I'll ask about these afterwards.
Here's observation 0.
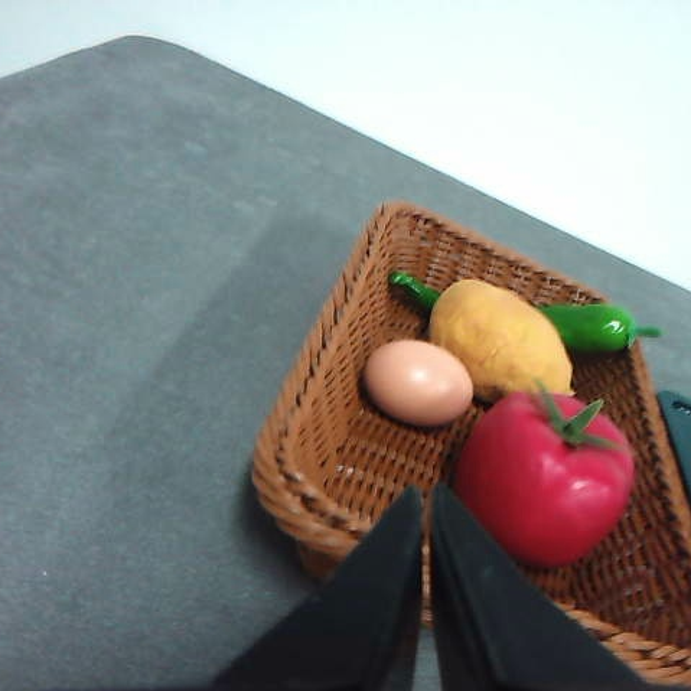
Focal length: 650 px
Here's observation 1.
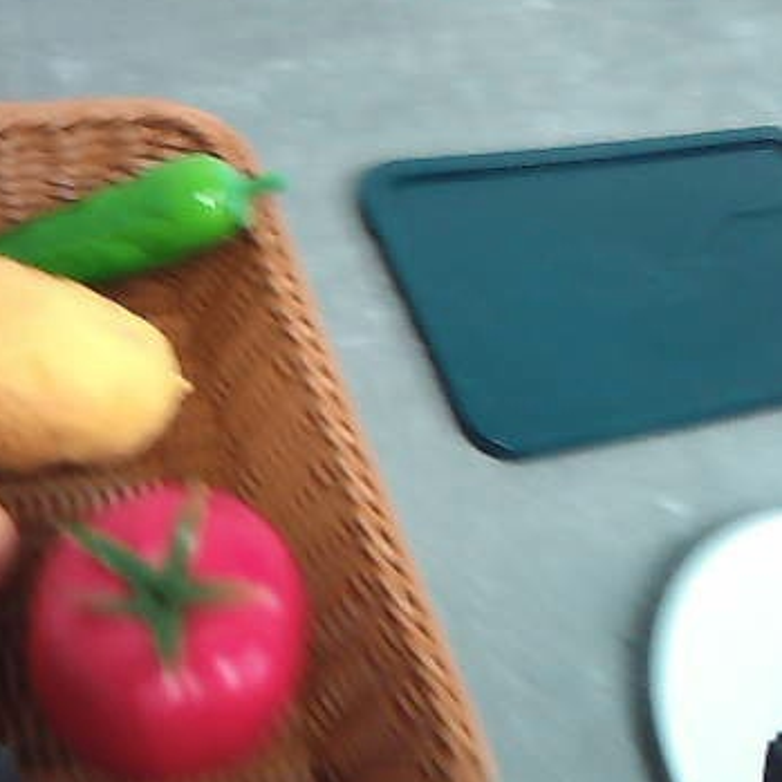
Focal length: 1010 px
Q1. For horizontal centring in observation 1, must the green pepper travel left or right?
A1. Right.

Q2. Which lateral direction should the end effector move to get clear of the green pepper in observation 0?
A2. Left.

